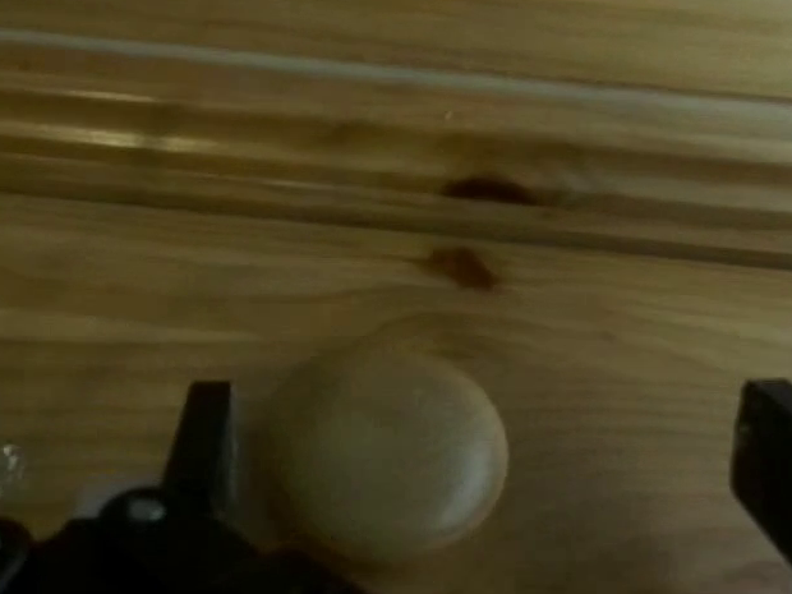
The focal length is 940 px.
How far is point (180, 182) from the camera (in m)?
0.24
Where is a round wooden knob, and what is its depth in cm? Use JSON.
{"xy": [400, 452], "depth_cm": 16.8}
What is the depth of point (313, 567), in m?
0.10
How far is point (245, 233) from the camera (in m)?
0.23
